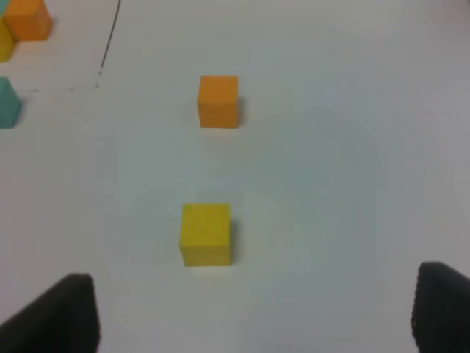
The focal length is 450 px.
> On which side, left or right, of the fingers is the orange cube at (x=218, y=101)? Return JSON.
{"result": "left"}
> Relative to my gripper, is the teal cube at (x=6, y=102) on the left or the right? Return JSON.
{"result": "left"}
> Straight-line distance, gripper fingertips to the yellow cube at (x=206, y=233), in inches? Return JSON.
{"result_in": 9.2}
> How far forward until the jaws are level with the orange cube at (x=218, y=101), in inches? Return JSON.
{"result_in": 13.0}
